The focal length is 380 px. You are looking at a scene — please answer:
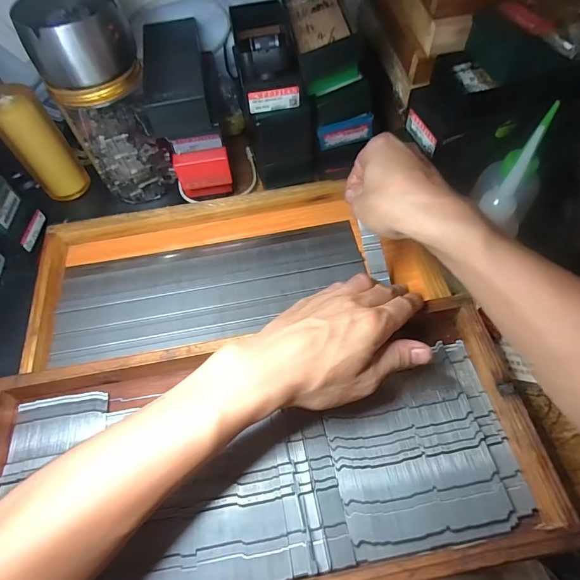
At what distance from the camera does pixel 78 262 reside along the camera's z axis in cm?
48.1

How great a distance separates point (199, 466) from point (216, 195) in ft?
1.082

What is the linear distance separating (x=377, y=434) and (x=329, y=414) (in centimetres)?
4.2

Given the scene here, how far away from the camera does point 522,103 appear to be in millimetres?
336

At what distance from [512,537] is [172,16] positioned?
60.6cm

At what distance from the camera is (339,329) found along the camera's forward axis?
0.271 meters

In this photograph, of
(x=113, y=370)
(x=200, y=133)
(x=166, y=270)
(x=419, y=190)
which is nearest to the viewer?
(x=419, y=190)

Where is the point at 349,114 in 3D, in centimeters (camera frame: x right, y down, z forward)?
(6.9, -20.1, 44.1)

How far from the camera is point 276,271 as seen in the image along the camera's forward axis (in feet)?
1.461

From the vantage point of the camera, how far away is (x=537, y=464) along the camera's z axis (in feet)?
0.925

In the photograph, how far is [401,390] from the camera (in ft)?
1.109

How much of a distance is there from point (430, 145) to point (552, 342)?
8.40 inches

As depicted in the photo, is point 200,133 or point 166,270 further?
point 166,270

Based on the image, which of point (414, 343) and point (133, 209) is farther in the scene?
point (133, 209)

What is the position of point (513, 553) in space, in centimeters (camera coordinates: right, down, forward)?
(14.8, 17.4, 25.4)

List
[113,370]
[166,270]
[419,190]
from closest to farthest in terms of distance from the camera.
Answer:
[419,190] < [113,370] < [166,270]

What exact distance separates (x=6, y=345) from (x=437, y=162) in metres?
0.476

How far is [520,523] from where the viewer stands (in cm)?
28.4

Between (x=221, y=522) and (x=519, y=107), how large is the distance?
0.423 metres

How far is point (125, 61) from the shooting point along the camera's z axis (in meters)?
0.383

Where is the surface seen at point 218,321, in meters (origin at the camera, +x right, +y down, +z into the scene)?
(-0.077, 0.035, 0.419)

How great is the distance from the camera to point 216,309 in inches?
16.77
